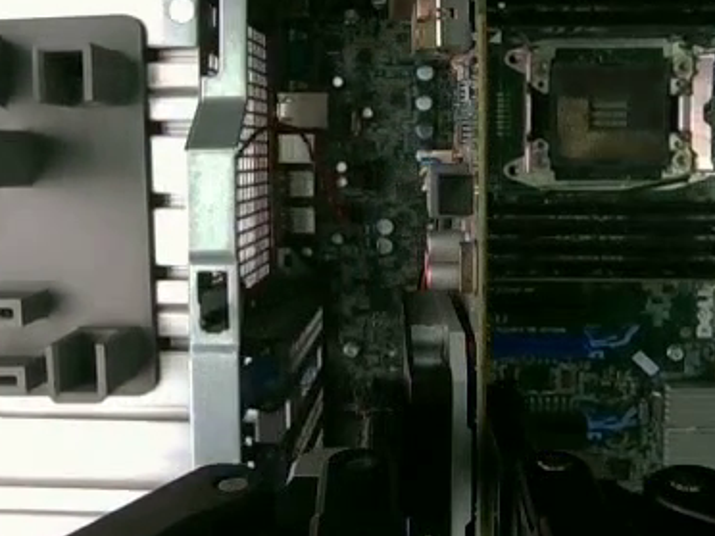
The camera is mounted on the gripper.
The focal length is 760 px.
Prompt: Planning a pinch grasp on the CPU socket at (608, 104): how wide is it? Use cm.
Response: approximately 8.1 cm

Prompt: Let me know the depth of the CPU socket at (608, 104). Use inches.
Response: approximately 15.0 in

